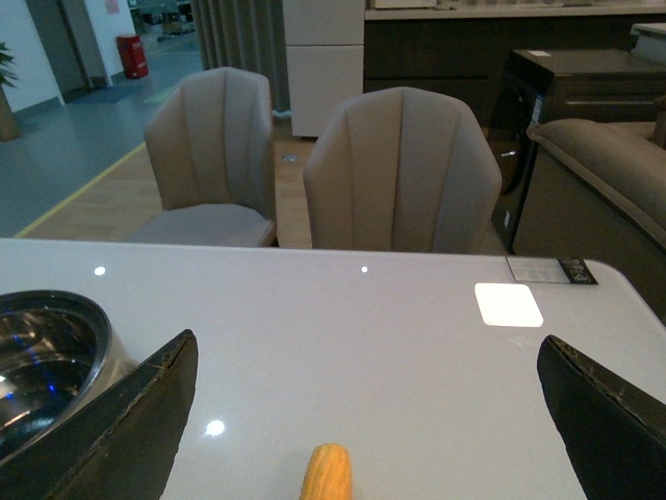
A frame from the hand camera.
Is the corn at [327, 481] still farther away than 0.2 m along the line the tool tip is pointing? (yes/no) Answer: No
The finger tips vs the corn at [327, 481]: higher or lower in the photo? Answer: Higher
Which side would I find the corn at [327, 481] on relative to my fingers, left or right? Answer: left
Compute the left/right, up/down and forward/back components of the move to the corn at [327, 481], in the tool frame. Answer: Left by 0.014 m, down by 0.279 m, forward by 0.135 m
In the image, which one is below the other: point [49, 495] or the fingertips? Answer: Point [49, 495]
